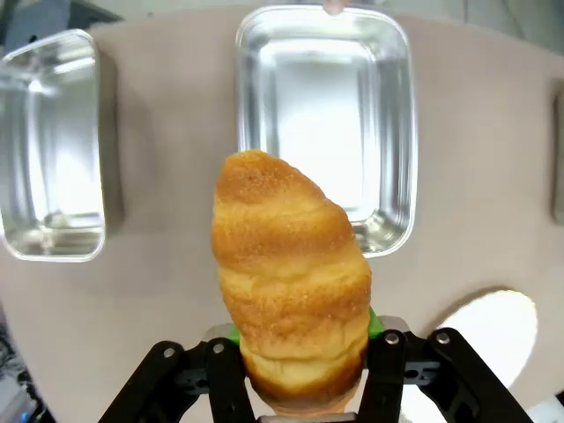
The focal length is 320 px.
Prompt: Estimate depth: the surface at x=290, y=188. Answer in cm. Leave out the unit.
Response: 10.0

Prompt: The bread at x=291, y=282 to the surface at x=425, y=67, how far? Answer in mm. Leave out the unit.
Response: 264

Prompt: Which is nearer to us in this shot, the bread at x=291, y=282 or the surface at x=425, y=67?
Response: bread at x=291, y=282

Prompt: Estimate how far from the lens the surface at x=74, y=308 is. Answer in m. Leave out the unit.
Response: 0.289

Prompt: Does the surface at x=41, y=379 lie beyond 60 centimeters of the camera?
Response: no

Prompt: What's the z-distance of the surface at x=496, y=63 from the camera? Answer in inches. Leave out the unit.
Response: 10.2

